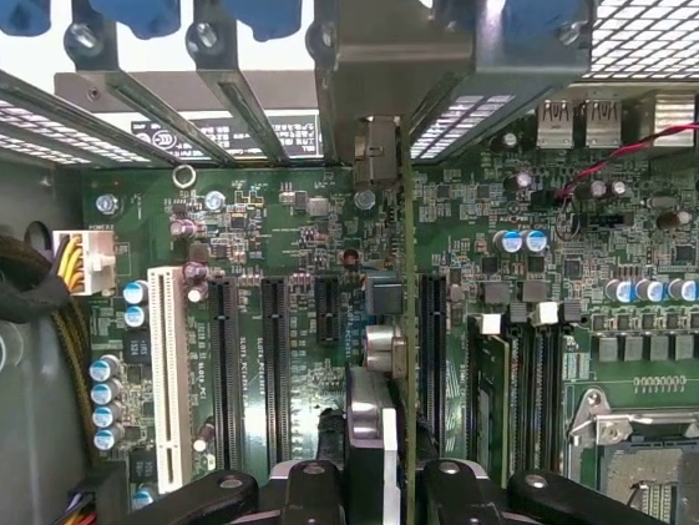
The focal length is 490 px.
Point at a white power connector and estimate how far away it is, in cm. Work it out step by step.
Position in the image: (97, 245)
Opposite edges: (84, 231), (84, 294)
Span in pixels = 294 - 231 = 63 px
Physical span: about 2.2 cm
Distance from the camera = focal length * physical span / span in pixels = 490 * 2.2 / 63 = 17.1 cm
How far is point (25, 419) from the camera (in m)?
0.165
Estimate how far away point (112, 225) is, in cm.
19.0
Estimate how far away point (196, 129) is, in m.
0.131
